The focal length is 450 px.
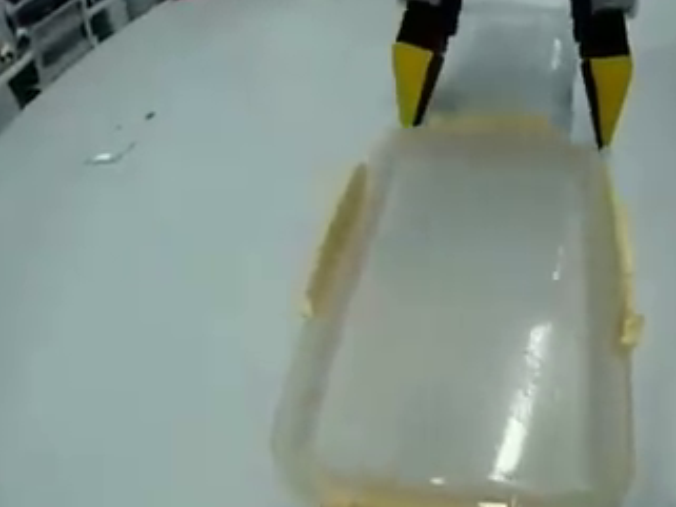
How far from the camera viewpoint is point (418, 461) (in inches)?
4.81

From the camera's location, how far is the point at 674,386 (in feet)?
0.366

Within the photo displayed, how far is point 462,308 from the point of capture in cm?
15.4

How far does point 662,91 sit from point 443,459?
0.274 meters

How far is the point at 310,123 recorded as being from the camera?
268 mm

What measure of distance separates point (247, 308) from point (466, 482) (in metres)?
0.109

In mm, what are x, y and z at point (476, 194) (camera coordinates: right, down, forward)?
(60, -27, 191)

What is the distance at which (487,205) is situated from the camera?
0.607ft

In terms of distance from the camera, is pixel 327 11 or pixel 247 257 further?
pixel 327 11

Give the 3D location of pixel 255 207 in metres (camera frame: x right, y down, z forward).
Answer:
(-0.042, -0.024, 0.225)

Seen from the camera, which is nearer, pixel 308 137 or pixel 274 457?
pixel 274 457

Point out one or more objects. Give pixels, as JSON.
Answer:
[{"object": "white table", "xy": [64, 356]}, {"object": "small clear scrap", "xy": [110, 146]}, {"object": "clear plastic container", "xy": [464, 335]}]

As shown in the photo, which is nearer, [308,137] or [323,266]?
[323,266]

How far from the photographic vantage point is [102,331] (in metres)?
0.200

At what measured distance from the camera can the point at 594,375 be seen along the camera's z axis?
12.3cm

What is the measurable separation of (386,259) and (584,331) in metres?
0.081

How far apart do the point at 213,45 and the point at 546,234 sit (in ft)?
1.444

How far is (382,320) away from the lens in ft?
0.522
